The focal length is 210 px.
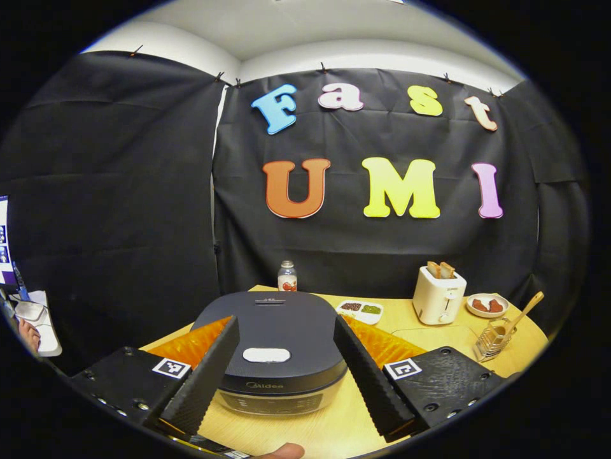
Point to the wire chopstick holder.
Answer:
(490, 341)

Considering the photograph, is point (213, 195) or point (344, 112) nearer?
point (344, 112)

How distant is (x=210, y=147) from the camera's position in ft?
3.033

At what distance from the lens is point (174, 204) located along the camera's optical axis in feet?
2.575

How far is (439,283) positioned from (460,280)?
2.91 inches

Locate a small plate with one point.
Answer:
[485, 305]

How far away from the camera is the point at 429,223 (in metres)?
0.741

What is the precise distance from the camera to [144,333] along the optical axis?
60.4 cm

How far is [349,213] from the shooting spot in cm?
81.9

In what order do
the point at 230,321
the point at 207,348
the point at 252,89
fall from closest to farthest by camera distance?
the point at 207,348
the point at 230,321
the point at 252,89

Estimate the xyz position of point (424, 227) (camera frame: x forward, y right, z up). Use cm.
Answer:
(74.6, 49.6, 1.2)

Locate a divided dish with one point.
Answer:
(359, 310)

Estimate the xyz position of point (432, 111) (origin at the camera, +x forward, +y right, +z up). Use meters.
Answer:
(0.678, 0.626, 0.647)

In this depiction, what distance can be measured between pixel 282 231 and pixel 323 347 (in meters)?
0.700

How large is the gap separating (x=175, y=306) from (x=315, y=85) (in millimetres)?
1471

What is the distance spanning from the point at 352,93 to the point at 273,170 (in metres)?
0.608

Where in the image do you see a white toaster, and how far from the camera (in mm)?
[438, 294], 438 mm

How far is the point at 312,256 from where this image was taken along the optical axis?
857 millimetres

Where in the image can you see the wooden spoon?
(529, 307)

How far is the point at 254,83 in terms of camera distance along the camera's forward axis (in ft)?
2.956

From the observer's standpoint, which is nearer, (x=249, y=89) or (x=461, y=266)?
(x=461, y=266)

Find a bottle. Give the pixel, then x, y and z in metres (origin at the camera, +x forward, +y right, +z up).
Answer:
(287, 278), at (0.625, -0.056, -0.175)

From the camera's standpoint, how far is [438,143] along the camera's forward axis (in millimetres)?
698
